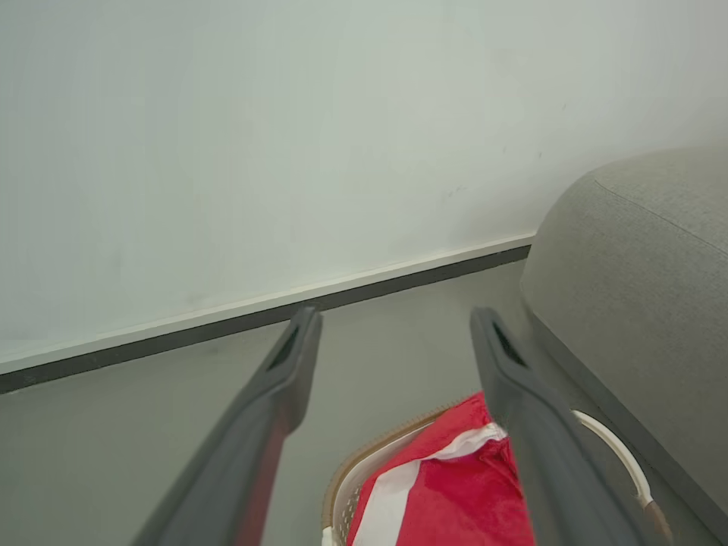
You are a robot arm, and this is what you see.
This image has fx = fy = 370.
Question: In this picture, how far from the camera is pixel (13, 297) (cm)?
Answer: 56.2 cm

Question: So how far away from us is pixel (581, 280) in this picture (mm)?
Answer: 487 mm

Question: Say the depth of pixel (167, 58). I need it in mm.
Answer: 467 mm

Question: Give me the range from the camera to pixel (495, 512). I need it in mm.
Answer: 354 mm

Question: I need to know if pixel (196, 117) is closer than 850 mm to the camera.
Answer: Yes

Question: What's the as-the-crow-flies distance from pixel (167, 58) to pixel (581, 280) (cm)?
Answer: 59.8 cm

